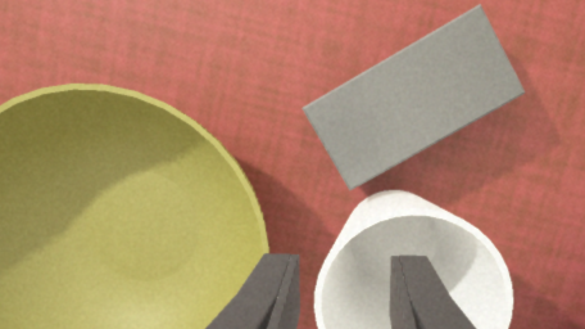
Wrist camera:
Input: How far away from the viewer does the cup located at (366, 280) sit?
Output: Approx. 30.2 centimeters.
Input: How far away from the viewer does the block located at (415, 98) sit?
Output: Approx. 25.4 centimeters.
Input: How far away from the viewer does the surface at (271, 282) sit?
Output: Approx. 12.0 centimeters.
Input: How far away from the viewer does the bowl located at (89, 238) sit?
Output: Approx. 33.0 centimeters.
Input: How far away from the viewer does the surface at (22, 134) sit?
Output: Approx. 28.8 centimeters.
